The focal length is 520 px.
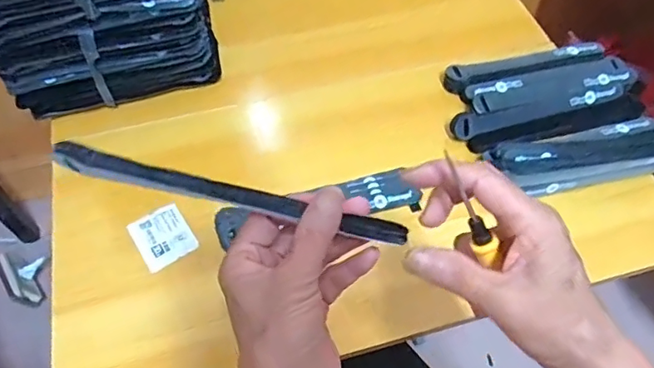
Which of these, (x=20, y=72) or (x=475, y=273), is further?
(x=20, y=72)

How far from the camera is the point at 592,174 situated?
509mm

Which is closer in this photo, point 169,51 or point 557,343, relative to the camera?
point 557,343

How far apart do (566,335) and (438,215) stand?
0.300 feet

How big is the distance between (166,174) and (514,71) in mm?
448

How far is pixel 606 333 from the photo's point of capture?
254 mm

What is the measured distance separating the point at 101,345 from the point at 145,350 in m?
0.036

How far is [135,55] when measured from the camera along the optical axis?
540 mm

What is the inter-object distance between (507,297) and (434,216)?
6.6 centimetres

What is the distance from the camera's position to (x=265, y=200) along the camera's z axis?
11.31 inches

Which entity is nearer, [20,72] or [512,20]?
[20,72]

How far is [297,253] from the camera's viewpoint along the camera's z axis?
0.266 m

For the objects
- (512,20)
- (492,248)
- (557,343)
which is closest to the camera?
(557,343)

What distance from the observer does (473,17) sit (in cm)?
66.4

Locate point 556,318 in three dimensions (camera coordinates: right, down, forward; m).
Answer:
(0.110, 0.064, 0.251)

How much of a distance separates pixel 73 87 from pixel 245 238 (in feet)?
1.204

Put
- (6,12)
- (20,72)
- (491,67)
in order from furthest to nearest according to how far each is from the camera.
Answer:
(491,67) > (20,72) > (6,12)

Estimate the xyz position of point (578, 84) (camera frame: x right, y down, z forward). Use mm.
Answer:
(283, -112, 590)

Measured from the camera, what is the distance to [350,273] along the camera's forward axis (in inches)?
11.95

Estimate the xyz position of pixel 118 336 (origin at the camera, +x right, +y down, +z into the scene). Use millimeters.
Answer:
(-178, 130, 448)

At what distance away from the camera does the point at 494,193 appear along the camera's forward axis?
27.2 centimetres

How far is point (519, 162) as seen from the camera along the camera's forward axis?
0.507 meters

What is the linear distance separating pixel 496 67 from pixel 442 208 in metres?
0.350
